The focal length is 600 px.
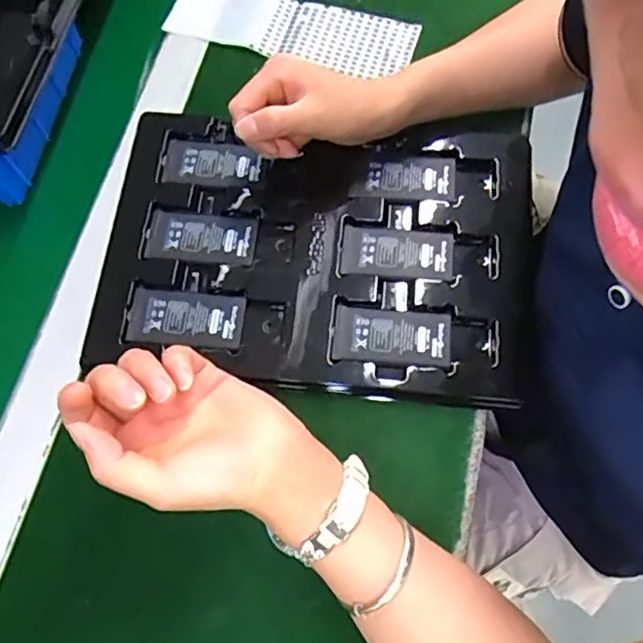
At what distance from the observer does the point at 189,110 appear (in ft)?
1.71

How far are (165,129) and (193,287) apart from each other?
5.66 inches

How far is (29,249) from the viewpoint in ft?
2.08

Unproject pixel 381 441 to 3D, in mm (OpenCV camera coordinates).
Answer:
(42, 85, 420)

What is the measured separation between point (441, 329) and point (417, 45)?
27.6 centimetres

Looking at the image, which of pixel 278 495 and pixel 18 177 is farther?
pixel 18 177

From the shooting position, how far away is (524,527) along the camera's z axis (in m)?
0.52

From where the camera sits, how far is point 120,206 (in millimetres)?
489

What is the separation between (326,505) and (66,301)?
275mm

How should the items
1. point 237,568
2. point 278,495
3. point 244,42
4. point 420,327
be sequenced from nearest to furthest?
point 278,495 < point 237,568 < point 420,327 < point 244,42

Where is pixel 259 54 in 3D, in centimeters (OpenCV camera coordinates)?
(-5.7, -24.4, 54.5)

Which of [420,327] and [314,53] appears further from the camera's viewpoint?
[314,53]

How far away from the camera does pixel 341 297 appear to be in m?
0.46

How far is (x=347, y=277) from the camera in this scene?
1.508ft

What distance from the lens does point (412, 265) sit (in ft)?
1.52

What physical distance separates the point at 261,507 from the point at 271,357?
0.15 meters

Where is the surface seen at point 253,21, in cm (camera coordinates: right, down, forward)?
(-6.3, -27.8, 55.2)

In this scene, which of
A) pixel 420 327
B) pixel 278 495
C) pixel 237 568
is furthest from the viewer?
pixel 420 327

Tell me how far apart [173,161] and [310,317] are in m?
0.18

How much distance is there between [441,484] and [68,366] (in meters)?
0.29

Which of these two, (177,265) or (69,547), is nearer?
(69,547)

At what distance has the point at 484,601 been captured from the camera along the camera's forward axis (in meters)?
0.35

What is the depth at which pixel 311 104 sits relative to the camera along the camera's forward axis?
0.43m
